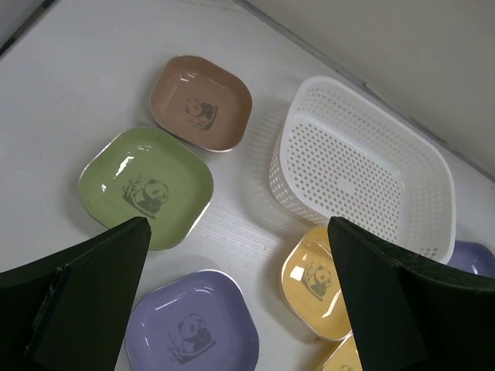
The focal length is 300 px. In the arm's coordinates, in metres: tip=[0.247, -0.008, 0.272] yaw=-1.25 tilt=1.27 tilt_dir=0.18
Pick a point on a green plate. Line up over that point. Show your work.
Green plate: at (145, 174)
Spot straight below the gripper: (157, 270)
Offset right in the image ≈ -0.030 m
Offset up in the image ≈ 0.124 m
Image right, in the arm's axes = (cos(yaw), sin(yaw)) = (cos(-1.25), sin(-1.25)) = (0.315, -0.949)
Image up, in the arm's axes = (-sin(yaw), cos(yaw)) = (0.949, 0.315)
Move = offset right * image right + offset up * image up = -0.030 * (0.315, -0.949) + 0.124 * (0.949, 0.315) = (0.108, 0.068) m
Goal = tip + move = (0.247, -0.008) + (0.108, 0.068) = (0.355, 0.060) m
Distance to move = sqrt(0.108^2 + 0.068^2) = 0.128 m
Lined up before moving (within 0.02 m)? 0.128 >= 0.02, so no
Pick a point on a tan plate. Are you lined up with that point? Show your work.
Tan plate: at (199, 102)
Spot straight below the gripper: (157, 270)
Offset right in the image ≈ 0.039 m
Offset up in the image ≈ 0.256 m
Image right, in the arm's axes = (cos(yaw), sin(yaw)) = (cos(-1.25), sin(-1.25)) = (0.315, -0.949)
Image up, in the arm's axes = (-sin(yaw), cos(yaw)) = (0.949, 0.315)
Move = offset right * image right + offset up * image up = 0.039 * (0.315, -0.949) + 0.256 * (0.949, 0.315) = (0.255, 0.044) m
Goal = tip + move = (0.247, -0.008) + (0.255, 0.044) = (0.502, 0.036) m
Distance to move = sqrt(0.255^2 + 0.044^2) = 0.259 m
Lined up (within 0.02 m)? 0.259 >= 0.02, so no
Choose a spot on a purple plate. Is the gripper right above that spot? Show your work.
Purple plate: at (193, 325)
Spot straight below the gripper: (157, 270)
Offset right in the image ≈ 0.049 m
Offset up in the image ≈ -0.065 m
Image right, in the arm's axes = (cos(yaw), sin(yaw)) = (cos(-1.25), sin(-1.25)) = (0.315, -0.949)
Image up, in the arm's axes = (-sin(yaw), cos(yaw)) = (0.949, 0.315)
Move = offset right * image right + offset up * image up = 0.049 * (0.315, -0.949) + (-0.065) * (0.949, 0.315) = (-0.046, -0.067) m
Goal = tip + move = (0.247, -0.008) + (-0.046, -0.067) = (0.201, -0.075) m
Distance to move = sqrt((-0.046)^2 + (-0.067)^2) = 0.081 m
Lined up (within 0.02 m)? 0.081 >= 0.02, so no
